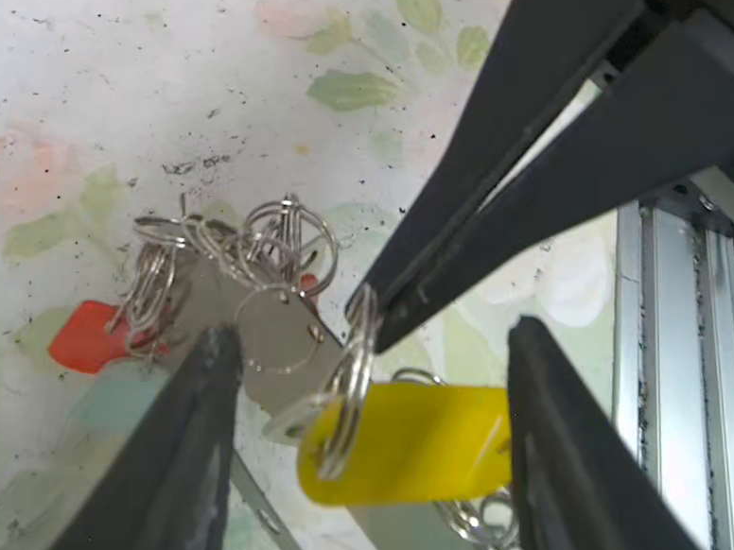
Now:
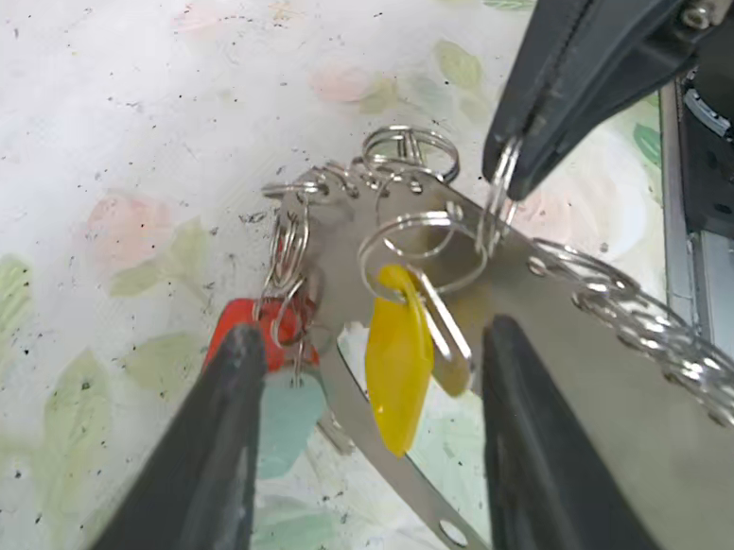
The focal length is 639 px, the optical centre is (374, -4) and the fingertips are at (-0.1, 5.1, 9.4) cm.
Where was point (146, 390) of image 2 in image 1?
[42, 372]
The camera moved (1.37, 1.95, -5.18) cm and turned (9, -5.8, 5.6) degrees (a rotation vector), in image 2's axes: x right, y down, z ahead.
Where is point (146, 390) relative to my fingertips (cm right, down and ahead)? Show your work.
In image 1: (42, 372)
Lens distortion: small
Corrected for the turn = (42, 372) rotated by (-9, 5.8, -5.6) degrees = (132, 531)
Parallax in y = 531 - 390 = 141 px
Pixels from centre = 531 - (-4) = 535 px
Depth = (focal length · move down - pixels from centre · move ahead) / parallax = (639 · 1.95 - 535 · (-5.18)) / 141 = (1246.05 - (-2771.3)) / 141 = 4017.35 / 141 = 28.5 cm
Right of the camera ≈ -10.2 cm
Down from the camera ≈ 16.5 cm
From the fingertips = (right, down, depth) - fingertips = (-10.2, 16.5, 28.5) - (-0.1, 5.1, 9.4) = (-10.1, 11.4, 19.1) cm
Between the fingers? no
